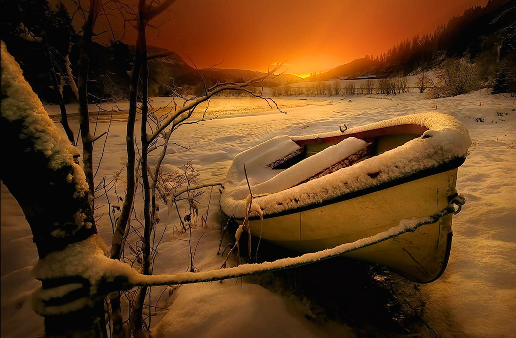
the boat gunwale seen at x=367, y=189 physical width (metres)	0.05
the snow-covered rope seen at x=128, y=278 ↔ the boat gunwale seen at x=367, y=189 distance (metres)	1.86
depth at the boat hull seen at x=373, y=221 (metres)	2.41
